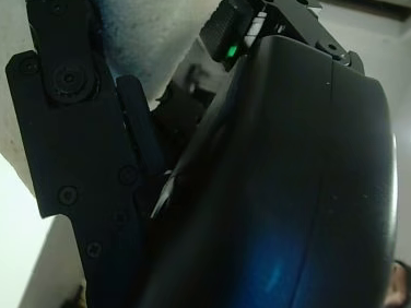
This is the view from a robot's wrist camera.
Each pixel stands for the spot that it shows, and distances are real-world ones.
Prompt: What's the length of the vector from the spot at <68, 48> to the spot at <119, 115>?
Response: Approximately 2.0 cm

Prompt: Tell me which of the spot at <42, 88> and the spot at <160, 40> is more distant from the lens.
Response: The spot at <160, 40>

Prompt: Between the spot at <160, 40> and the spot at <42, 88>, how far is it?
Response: Approximately 3.6 cm

